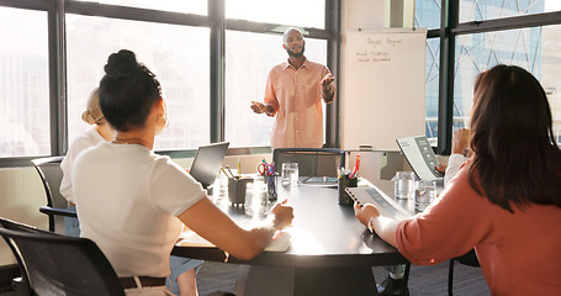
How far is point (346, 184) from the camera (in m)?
2.166
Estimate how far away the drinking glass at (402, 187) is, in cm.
230.7
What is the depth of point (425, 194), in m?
2.078
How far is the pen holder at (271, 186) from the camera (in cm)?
231.2
